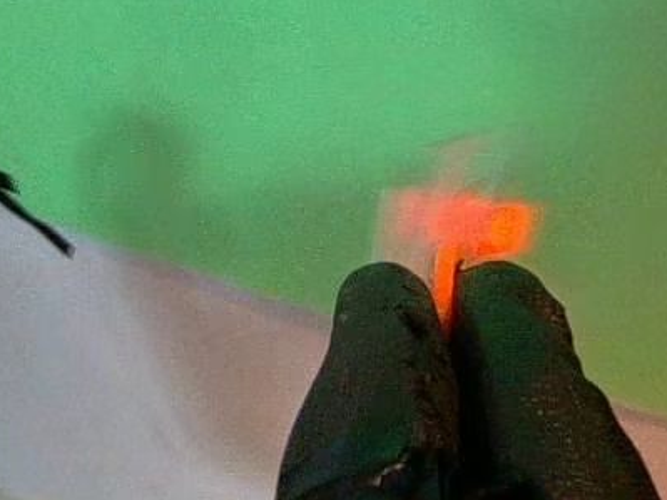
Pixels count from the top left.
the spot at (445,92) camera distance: 27.6 cm
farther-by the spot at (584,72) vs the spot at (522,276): 15.5 cm
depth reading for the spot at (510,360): 6.9 cm
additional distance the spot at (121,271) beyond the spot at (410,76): 19.7 cm
